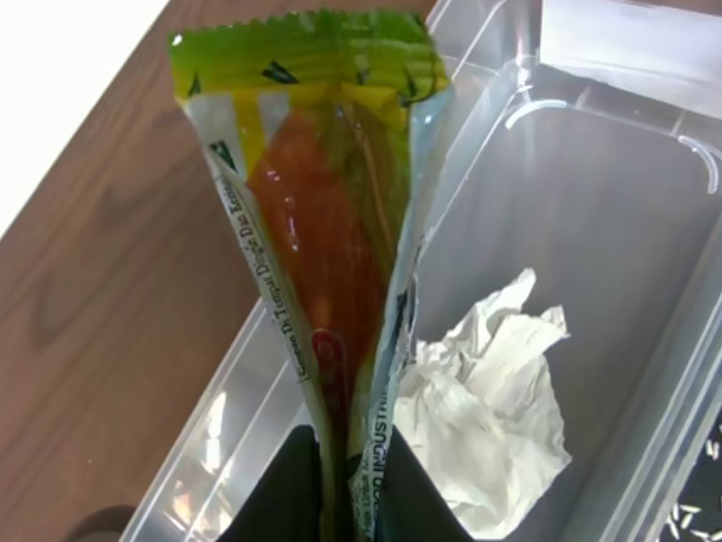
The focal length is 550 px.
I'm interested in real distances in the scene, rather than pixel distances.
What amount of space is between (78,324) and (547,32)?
1.055 ft

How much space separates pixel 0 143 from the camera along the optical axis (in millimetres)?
366

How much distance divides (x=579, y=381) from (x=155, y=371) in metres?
0.230

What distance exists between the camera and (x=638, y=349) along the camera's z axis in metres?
0.245

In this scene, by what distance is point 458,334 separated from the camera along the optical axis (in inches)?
9.77

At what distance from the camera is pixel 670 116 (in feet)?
0.878

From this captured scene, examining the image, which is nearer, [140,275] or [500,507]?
[500,507]

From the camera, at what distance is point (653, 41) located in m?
0.235

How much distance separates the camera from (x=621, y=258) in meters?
0.260

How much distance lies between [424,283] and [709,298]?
124 mm

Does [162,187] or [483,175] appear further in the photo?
[162,187]

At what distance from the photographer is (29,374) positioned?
34.6 centimetres

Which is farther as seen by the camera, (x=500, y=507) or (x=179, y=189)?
(x=179, y=189)

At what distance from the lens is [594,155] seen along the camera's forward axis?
27.9cm

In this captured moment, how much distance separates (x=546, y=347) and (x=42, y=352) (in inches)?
12.21

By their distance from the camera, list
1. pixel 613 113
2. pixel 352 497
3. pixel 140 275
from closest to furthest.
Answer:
pixel 352 497
pixel 613 113
pixel 140 275

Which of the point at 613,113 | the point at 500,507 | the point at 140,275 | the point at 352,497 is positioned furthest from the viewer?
the point at 140,275

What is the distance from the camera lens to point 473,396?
0.228 m

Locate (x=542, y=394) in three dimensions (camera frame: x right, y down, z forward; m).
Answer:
(0.077, 0.052, 0.234)

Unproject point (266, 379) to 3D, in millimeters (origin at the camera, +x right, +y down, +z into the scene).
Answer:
(-37, 43, 213)

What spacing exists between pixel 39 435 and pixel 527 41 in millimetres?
358

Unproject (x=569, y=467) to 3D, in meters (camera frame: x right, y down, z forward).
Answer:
(0.089, 0.084, 0.238)

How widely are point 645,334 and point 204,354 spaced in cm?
22.6
